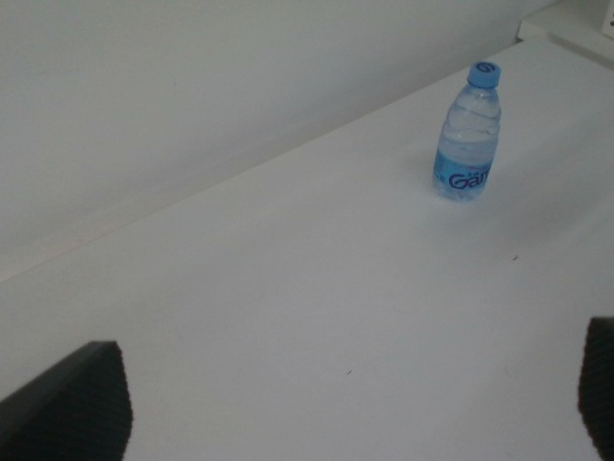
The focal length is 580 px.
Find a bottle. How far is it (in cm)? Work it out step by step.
Pixel: (468, 135)
Endpoints: (452, 199), (489, 62)
Apparent span = sqrt((489 - 452)^2 + (199 - 62)^2) = 142 px
Physical span ≈ 15.5 cm
Depth = focal length * physical span / apparent span = 580 * 15.5 / 142 = 63.3 cm
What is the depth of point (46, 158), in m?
0.599
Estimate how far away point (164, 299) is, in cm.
57.7
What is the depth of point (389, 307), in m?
0.568
